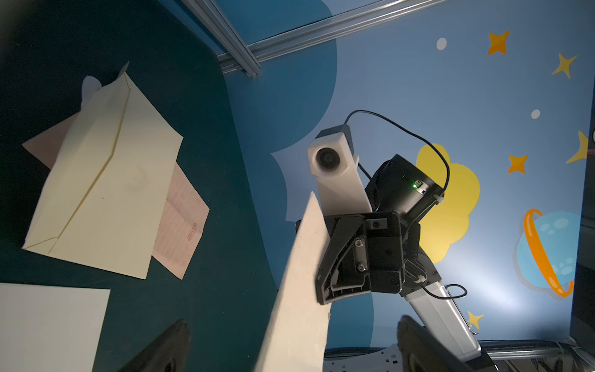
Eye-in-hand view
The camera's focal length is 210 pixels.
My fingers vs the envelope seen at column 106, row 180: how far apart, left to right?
I'd say 198 millimeters to the left.

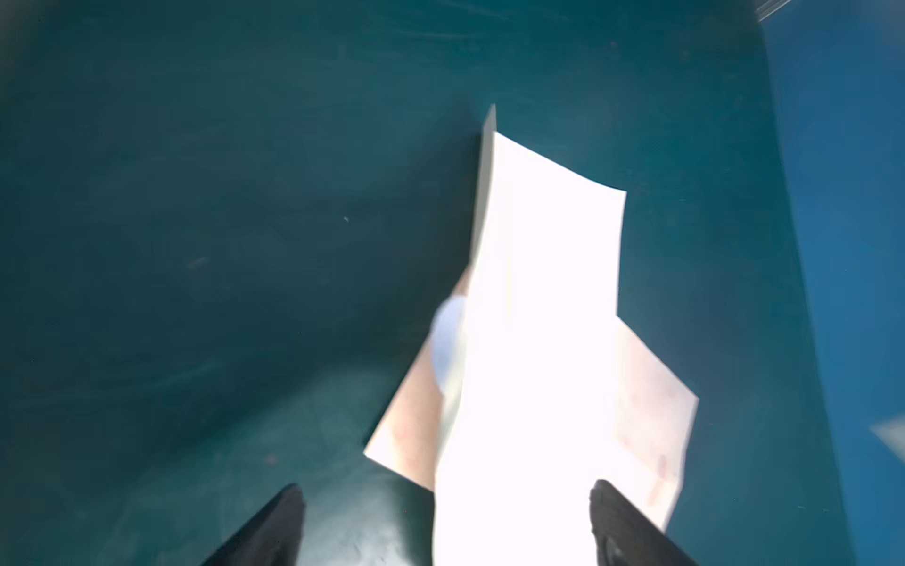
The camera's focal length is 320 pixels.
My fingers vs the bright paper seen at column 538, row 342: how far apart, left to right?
I'd say 52 millimeters to the right.

